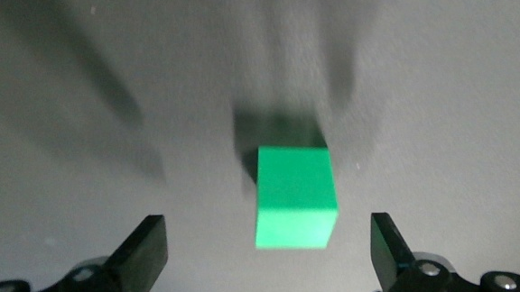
which way to nudge the arm for the green cube, left or right
Right
need the TCP aimed at the green cube, camera frame up or down?
Up
